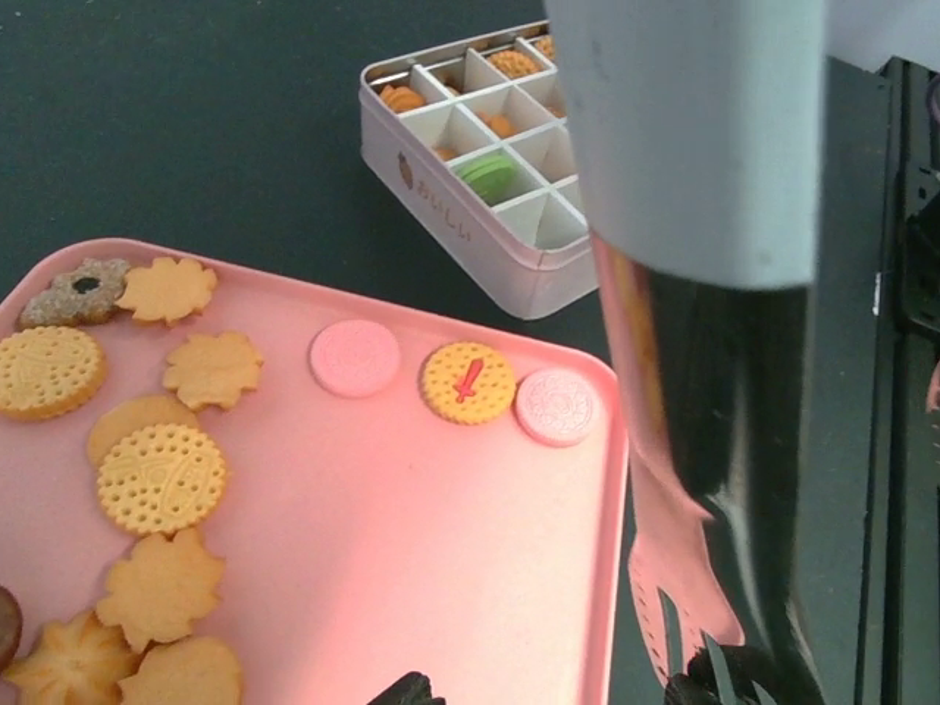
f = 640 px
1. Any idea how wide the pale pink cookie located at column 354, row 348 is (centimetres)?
Approximately 4.4 cm.
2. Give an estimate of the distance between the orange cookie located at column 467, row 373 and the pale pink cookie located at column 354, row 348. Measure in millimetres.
Around 58 mm, point to point.
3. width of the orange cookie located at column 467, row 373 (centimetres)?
I'd say 4.7 cm.
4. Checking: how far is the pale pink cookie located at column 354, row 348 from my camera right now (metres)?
Roughly 0.324 m from the viewpoint.
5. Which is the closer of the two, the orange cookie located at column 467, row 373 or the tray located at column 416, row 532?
Should be the tray.
